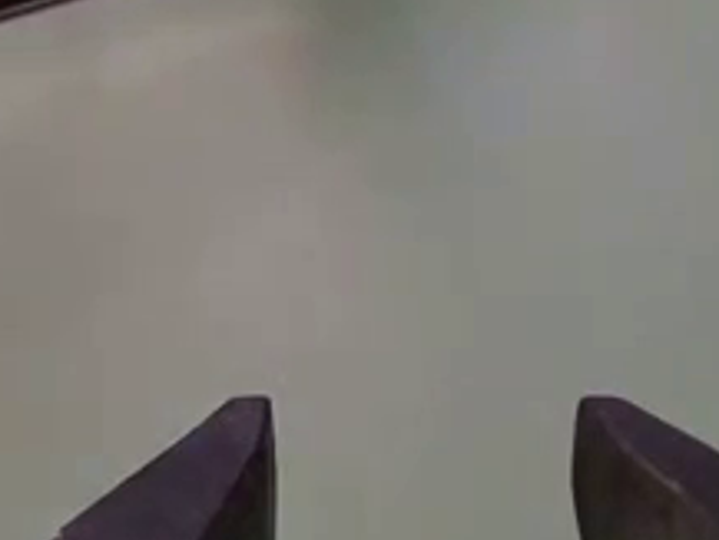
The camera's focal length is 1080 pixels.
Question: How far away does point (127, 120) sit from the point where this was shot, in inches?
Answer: 18.6 inches

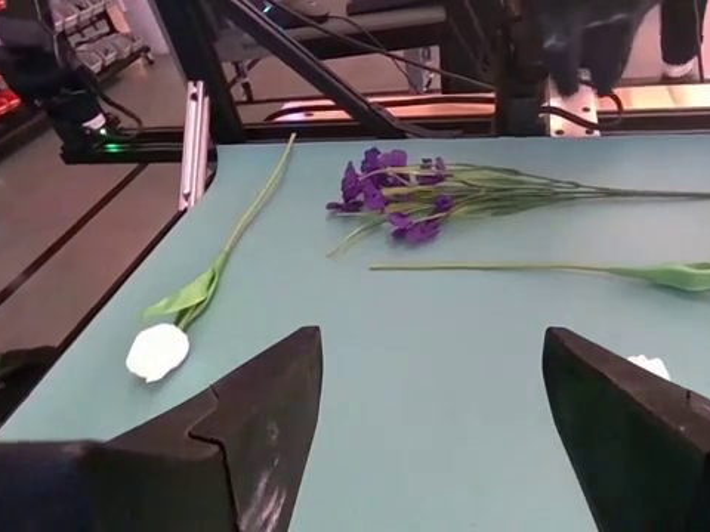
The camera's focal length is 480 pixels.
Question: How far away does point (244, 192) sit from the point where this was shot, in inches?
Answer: 22.3 inches

